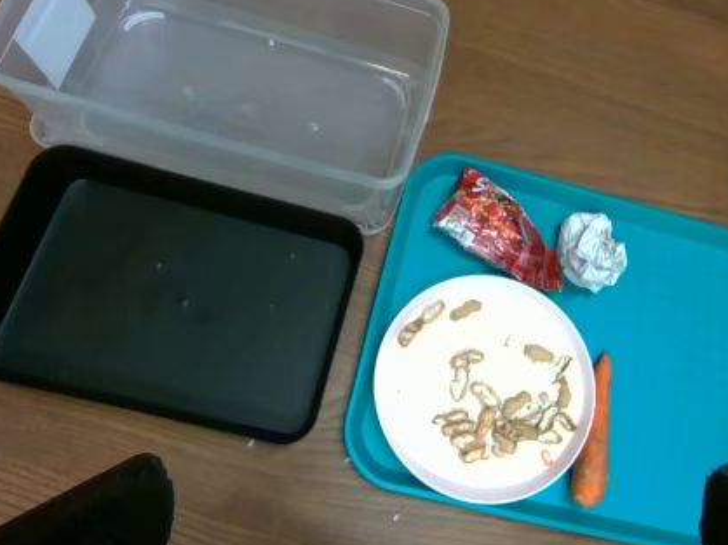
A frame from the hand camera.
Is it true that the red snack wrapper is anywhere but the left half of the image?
yes
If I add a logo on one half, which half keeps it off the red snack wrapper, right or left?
left
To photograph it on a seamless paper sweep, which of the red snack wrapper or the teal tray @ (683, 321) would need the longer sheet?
the teal tray
